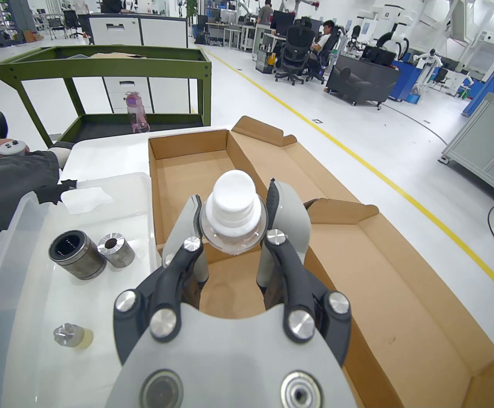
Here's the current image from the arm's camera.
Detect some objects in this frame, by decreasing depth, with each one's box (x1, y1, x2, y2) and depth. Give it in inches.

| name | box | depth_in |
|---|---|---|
| black computer monitor | [211, 9, 221, 22] | 202.2 |
| black office chair | [306, 29, 341, 84] | 152.5 |
| black computer monitor | [271, 10, 294, 36] | 147.3 |
| black office chair | [63, 10, 83, 38] | 140.1 |
| black office chair | [275, 25, 315, 85] | 137.2 |
| black computer monitor | [311, 19, 322, 38] | 130.9 |
| pink water bottle | [125, 91, 150, 133] | 31.8 |
| green metal cart | [0, 45, 211, 147] | 20.7 |
| metal cylinder | [98, 233, 135, 268] | 11.5 |
| metal cylinder | [49, 230, 107, 280] | 11.1 |
| brown cardboard box | [149, 117, 494, 407] | 9.0 |

